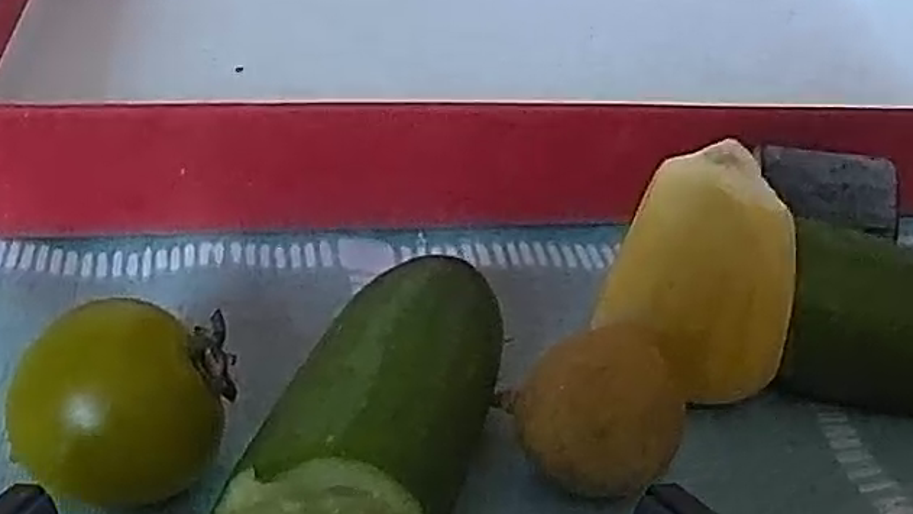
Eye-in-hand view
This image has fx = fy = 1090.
Before I do anything, I need to know how wide the green tomato at 113,404 is.
A: 1.7 centimetres
B: 3.5 centimetres
C: 15.2 centimetres
D: 7.3 centimetres
B
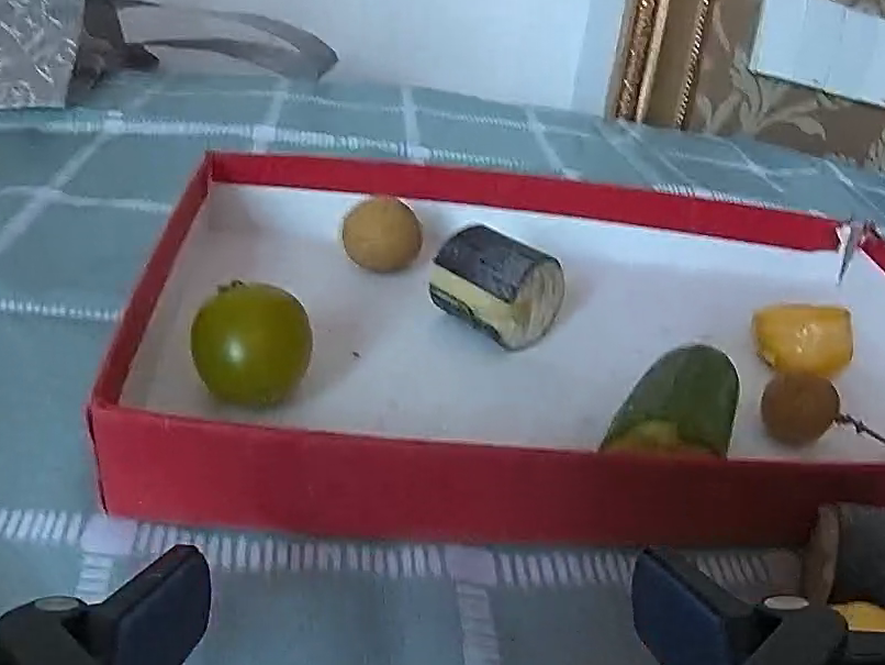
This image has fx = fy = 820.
Before I do anything, I need to know how wide the round brown fruit at 379,232 is.
A: 5.8 centimetres
B: 3.1 centimetres
B
